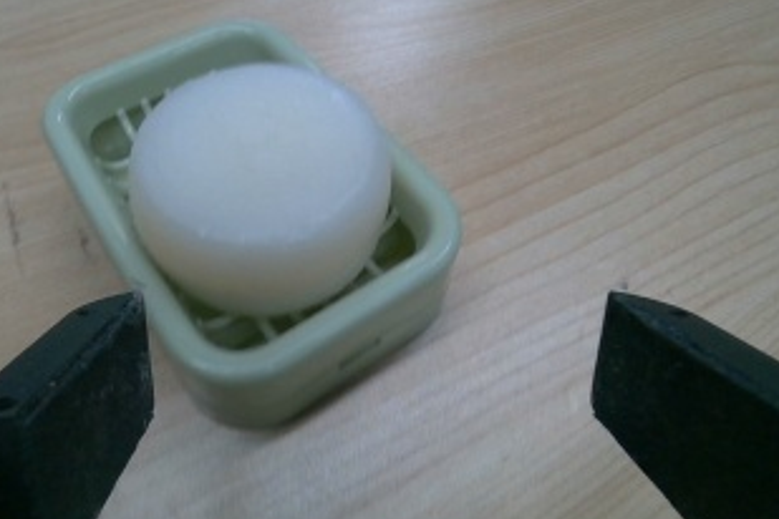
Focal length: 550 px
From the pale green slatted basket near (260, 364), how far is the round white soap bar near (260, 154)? The distance is about 0.050m.
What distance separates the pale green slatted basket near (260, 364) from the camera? 0.124m or so.
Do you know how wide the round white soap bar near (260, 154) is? Just about 0.062m.
